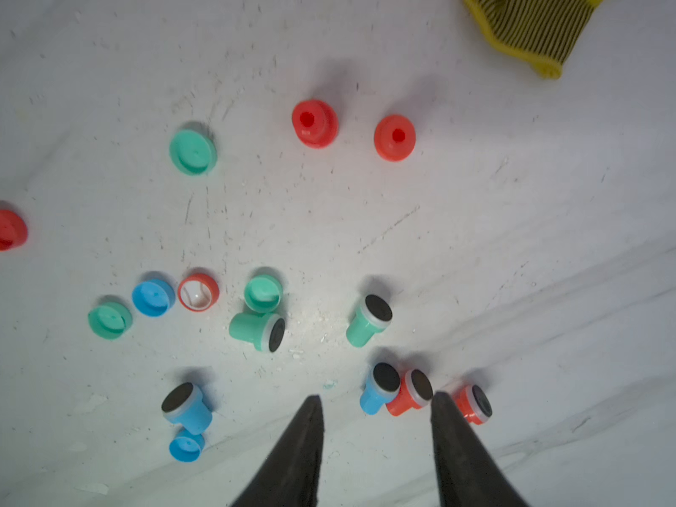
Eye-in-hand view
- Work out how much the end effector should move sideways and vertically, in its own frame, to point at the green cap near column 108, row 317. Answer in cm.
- 20.6 centimetres to the left; 5.4 centimetres down
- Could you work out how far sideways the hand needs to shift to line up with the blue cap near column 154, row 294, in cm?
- 16.8 centimetres to the left
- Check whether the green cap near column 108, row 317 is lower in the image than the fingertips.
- no
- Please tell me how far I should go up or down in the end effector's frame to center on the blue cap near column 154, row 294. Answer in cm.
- 3.7 centimetres down
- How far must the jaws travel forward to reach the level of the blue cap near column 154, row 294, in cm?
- 11.2 centimetres
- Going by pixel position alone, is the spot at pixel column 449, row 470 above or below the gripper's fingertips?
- below
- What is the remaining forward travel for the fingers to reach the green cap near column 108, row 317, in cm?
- 10.7 centimetres
